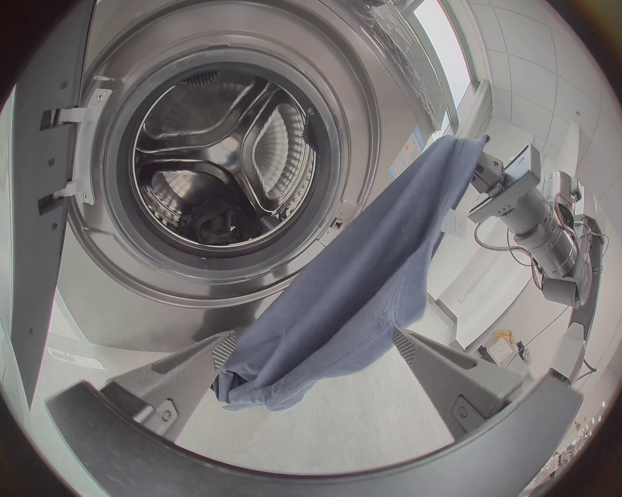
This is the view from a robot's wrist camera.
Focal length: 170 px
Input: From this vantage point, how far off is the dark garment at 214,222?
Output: About 32.8 centimeters
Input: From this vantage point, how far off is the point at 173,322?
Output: About 26.2 centimeters
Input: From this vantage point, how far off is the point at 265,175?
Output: About 48.2 centimeters
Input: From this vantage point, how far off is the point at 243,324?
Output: About 36.2 centimeters
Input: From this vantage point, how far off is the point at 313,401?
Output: About 40.7 centimeters
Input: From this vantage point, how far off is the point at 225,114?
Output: About 30.9 centimeters
